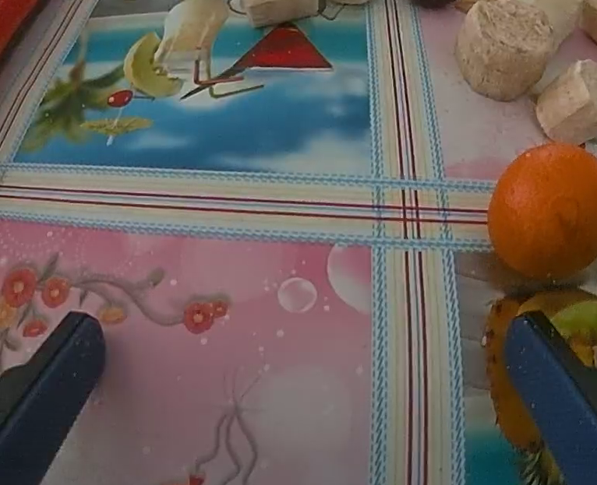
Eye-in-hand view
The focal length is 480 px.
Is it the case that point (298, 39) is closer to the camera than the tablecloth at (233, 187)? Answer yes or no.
No.
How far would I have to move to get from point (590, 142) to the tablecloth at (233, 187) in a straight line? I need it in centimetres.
~12.4 cm.
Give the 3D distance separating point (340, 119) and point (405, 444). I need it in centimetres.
~9.8 cm.
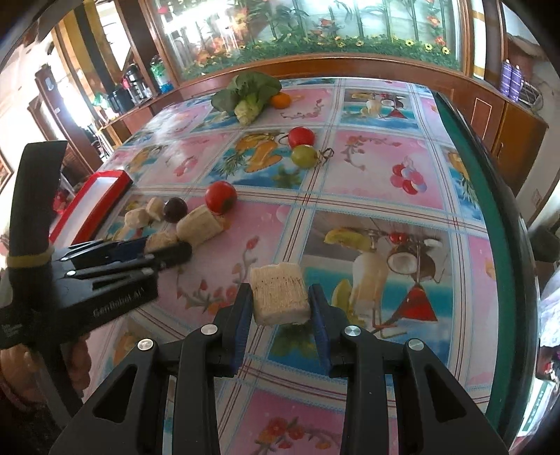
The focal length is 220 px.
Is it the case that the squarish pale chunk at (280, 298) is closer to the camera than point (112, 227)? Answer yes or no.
Yes.
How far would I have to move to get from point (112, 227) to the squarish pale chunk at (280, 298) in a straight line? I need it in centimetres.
~29.0 cm.
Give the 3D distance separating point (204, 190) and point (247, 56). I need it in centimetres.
~117.9 cm.
